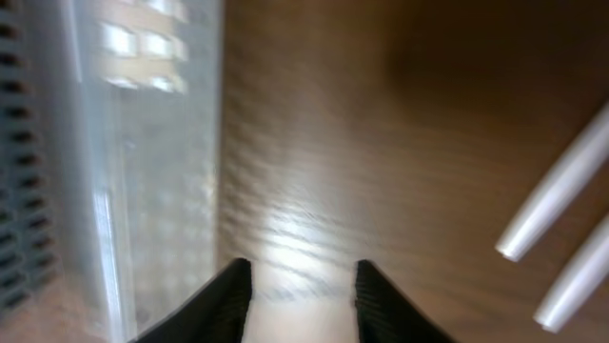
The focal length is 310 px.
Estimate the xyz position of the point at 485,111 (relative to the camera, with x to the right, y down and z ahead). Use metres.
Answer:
(0.087, -0.027, 0.144)

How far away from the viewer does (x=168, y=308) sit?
0.697 feet

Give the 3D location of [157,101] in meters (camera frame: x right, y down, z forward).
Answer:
(-0.079, -0.038, 0.168)

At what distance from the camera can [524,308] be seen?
170mm

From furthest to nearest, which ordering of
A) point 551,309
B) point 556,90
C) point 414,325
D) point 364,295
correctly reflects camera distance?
point 551,309 > point 556,90 > point 364,295 > point 414,325

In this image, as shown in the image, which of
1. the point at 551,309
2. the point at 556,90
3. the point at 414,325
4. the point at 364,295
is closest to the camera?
the point at 414,325

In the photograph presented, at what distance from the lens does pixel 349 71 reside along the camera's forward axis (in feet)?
0.489

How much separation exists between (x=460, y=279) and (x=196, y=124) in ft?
0.555

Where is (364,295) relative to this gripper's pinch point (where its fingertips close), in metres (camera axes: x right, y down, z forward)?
(0.017, -0.002, -0.015)

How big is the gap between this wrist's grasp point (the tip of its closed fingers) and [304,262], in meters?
0.092

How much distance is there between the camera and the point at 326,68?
150 millimetres

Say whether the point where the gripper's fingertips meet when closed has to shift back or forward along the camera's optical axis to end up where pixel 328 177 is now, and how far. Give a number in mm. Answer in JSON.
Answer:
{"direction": "forward", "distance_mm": 72}

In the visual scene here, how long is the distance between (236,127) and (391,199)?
0.300ft

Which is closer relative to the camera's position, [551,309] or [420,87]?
[420,87]

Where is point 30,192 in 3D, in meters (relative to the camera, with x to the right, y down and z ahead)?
(-0.157, 0.013, 0.178)

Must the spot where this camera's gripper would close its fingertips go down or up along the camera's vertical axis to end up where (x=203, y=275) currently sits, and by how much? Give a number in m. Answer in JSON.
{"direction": "down", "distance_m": 0.033}

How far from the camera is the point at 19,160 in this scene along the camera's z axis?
6.66 inches

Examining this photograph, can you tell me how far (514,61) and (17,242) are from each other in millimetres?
277

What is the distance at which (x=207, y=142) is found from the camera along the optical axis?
0.169 meters

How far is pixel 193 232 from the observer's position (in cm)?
19.0

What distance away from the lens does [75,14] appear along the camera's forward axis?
0.156 m

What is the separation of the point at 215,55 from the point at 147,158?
0.243 feet

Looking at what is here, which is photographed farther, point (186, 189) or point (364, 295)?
point (186, 189)

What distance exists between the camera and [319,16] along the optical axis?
0.144 meters

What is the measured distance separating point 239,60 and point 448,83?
10.2cm

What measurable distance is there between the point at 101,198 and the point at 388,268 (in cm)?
18.1

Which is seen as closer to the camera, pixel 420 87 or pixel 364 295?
pixel 364 295
